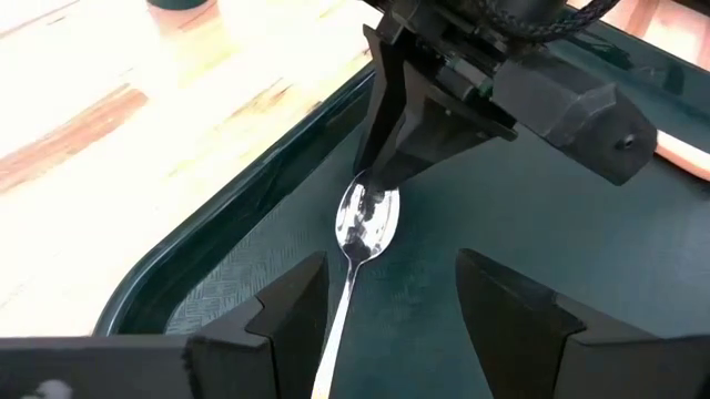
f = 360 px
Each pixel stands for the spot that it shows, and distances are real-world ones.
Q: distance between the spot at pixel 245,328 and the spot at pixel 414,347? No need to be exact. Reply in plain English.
Estimated: 147 millimeters.
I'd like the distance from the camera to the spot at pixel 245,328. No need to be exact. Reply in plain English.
About 61 millimeters from the camera.
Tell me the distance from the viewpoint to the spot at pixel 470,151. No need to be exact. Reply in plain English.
It's roughly 260 millimeters from the lens.
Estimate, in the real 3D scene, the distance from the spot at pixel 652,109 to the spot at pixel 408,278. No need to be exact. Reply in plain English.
About 277 millimeters.
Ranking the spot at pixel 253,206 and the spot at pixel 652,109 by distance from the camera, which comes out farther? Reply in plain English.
The spot at pixel 652,109.
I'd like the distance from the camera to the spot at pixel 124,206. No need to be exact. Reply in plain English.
It's about 208 millimeters away.
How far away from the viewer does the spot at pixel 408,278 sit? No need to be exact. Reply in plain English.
207 millimeters.
